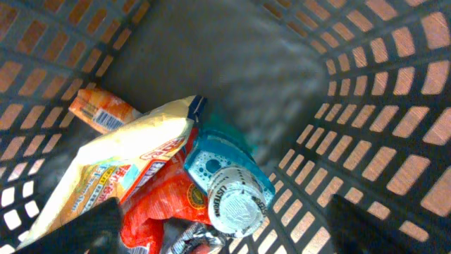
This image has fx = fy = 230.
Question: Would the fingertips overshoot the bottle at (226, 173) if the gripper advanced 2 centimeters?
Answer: no

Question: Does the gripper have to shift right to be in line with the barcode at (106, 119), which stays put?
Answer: no

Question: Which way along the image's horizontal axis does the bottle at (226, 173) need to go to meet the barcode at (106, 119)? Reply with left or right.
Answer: left

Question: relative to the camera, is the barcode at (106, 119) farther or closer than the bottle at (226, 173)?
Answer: farther

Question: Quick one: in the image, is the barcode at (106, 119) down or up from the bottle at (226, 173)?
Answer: up

